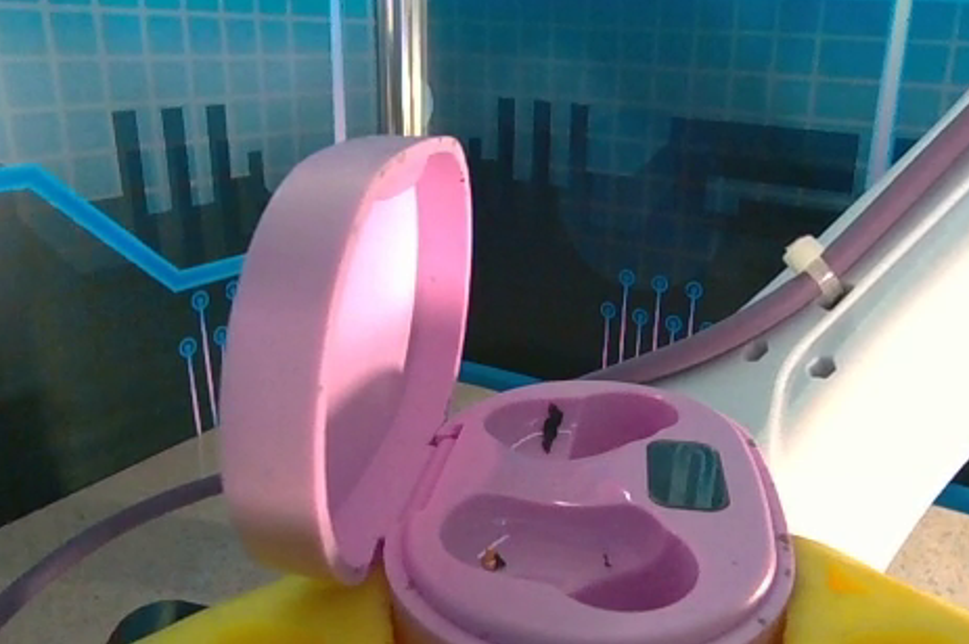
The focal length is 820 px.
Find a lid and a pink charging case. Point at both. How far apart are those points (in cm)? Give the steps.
Lid: pixel (306, 389), depth ≈ 6.0 cm
Pink charging case: pixel (580, 542), depth ≈ 8.1 cm
Offset in the image plane ≈ 2.7 cm
Depth offset = 8.1 - 6.0 = 2.1 cm
Straight-line distance = √(offset in the image plane² + depth offset²) = √(2.7² + 2.1²) = 3.4 cm
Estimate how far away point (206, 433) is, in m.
0.755
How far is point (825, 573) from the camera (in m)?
0.078
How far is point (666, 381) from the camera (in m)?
0.212
